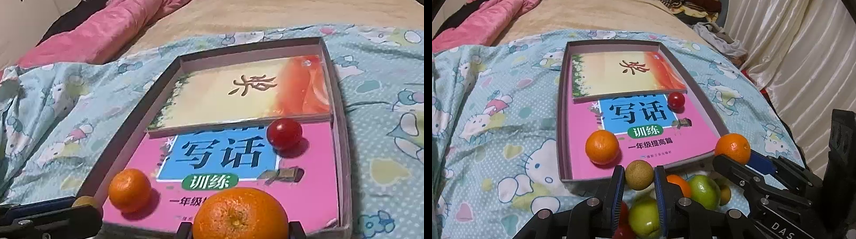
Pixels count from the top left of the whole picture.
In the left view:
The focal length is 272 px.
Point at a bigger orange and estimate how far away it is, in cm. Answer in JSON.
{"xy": [240, 231], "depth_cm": 9.9}
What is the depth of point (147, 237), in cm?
18.2
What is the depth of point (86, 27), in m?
0.621
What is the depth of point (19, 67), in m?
0.442
